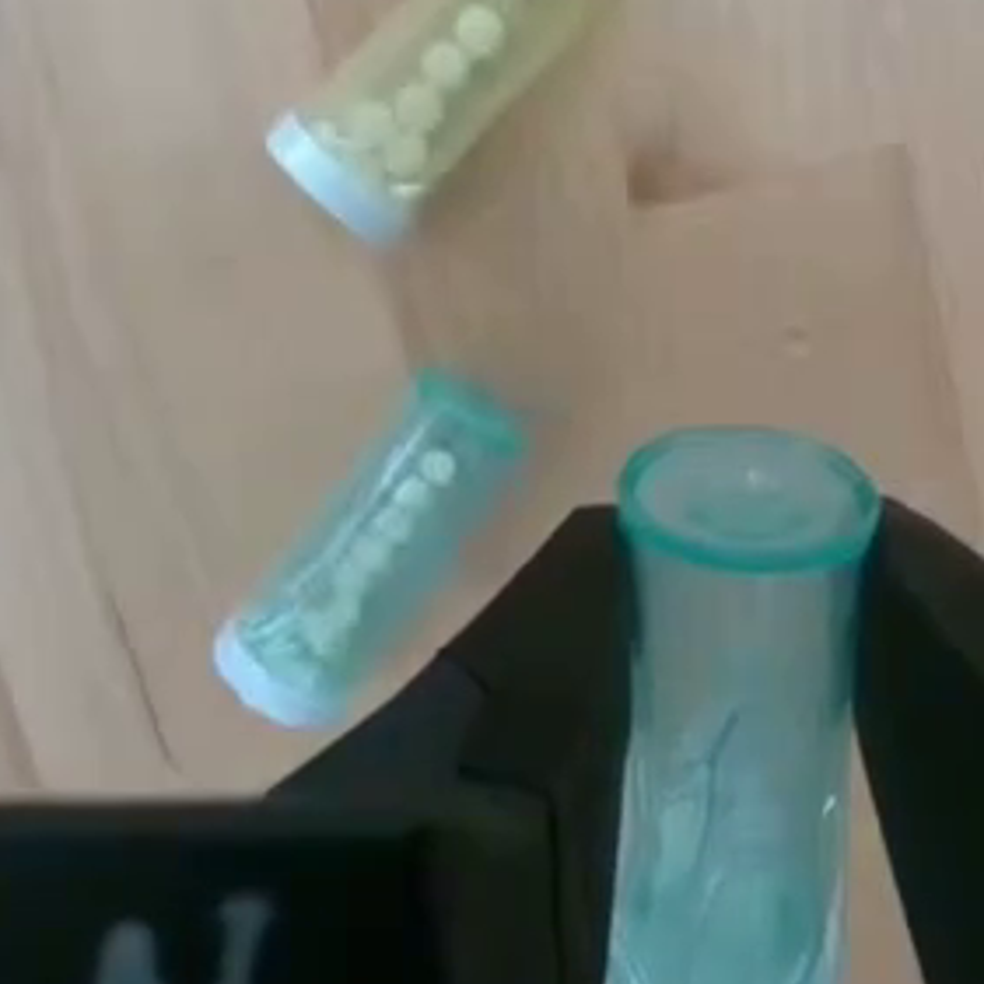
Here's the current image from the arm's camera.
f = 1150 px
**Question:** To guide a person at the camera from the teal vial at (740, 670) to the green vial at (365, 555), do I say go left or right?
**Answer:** Left.

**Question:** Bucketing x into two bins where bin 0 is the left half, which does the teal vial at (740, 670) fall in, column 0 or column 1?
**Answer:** Column 1.

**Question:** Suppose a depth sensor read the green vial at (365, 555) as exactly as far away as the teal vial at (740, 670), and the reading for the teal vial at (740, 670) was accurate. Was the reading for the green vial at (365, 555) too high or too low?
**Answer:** Too low.

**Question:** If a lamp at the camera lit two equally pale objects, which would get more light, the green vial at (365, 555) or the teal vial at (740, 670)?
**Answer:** The teal vial.

